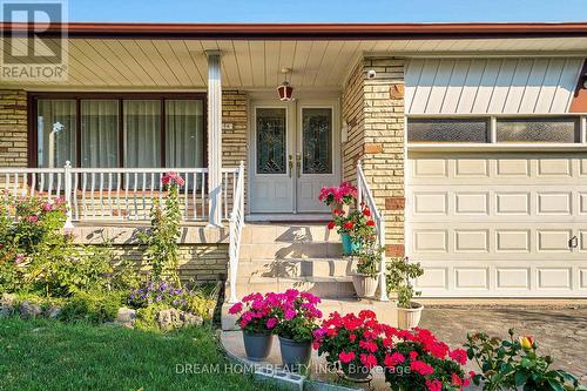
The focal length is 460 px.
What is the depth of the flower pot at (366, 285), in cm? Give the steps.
Opposite edges: (352, 281), (378, 281)
Real span: about 27.7 cm
Span in the image = 378 - 352 = 26 px
Depth = focal length * real span / span in the image = 460 * 27.7 / 26 = 490.1 cm
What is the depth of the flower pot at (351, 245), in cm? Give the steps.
Opposite edges: (346, 234), (346, 255)
Real span: about 25.6 cm
Span in the image = 255 - 234 = 21 px
Depth = focal length * real span / span in the image = 460 * 25.6 / 21 = 560.8 cm
